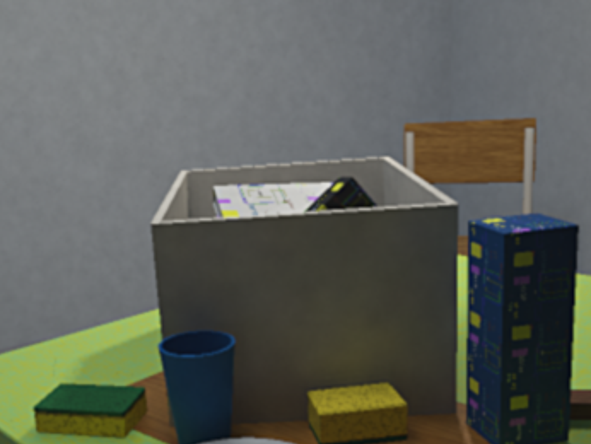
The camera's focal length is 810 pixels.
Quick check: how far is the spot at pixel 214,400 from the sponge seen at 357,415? 13.9 centimeters
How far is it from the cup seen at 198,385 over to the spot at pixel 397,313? 21.5 centimeters
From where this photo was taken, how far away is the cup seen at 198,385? 75.4 centimeters
